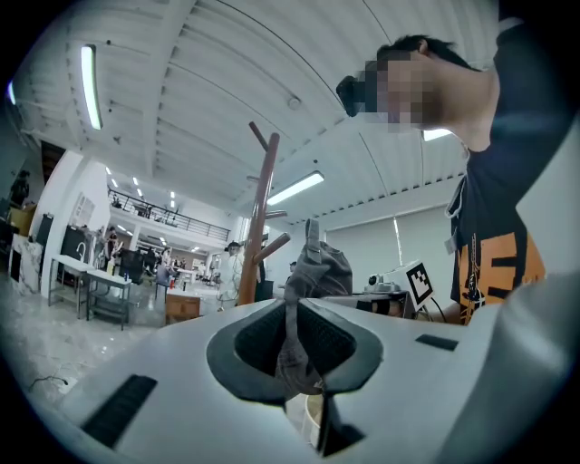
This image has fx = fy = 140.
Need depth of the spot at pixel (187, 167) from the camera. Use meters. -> 2.019 meters
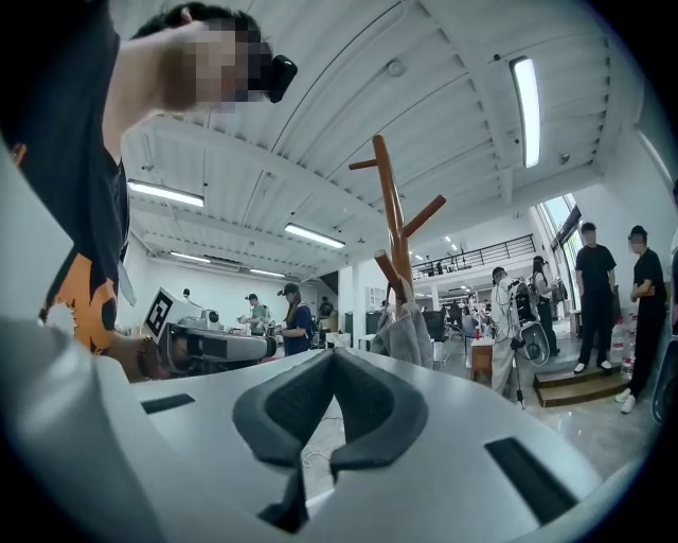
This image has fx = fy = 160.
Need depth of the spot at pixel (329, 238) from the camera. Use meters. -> 2.735 meters
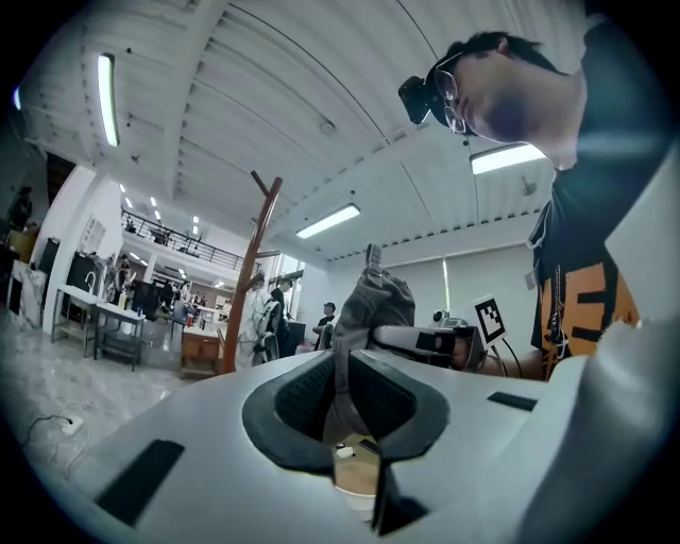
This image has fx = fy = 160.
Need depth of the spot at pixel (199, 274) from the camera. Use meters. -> 4.667 meters
